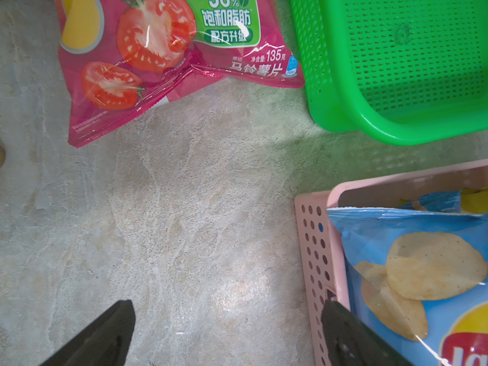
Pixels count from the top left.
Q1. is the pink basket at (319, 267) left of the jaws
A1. No

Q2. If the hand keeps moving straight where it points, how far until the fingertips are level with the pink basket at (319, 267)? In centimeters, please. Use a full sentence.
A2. The along-axis distance from the fingertips to the pink basket at (319, 267) works out to 8.5 centimeters.

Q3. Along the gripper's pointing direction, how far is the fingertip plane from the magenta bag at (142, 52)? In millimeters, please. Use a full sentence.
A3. The approach depth from the fingertips to the magenta bag at (142, 52) is about 101 millimeters.

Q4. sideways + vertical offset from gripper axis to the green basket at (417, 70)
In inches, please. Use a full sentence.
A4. The in-plane displacement from the gripper axis to the green basket at (417, 70) amounts to 10.1 inches to the right and 3.9 inches up.

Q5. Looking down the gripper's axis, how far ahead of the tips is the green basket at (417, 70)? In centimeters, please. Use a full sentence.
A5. The forward distance from the fingertips along the gripper's axis to the green basket at (417, 70) is 25.8 centimeters.

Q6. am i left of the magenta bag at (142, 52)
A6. No

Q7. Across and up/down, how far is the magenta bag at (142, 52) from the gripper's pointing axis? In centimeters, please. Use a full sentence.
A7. Aligning the claw with the magenta bag at (142, 52) in the gripper frame takes 5.9 centimeters to the left and 10.4 centimeters up.

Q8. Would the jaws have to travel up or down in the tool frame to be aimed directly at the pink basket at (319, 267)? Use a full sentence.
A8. In gripper coordinates, the vertical direction toward the pink basket at (319, 267) is down.

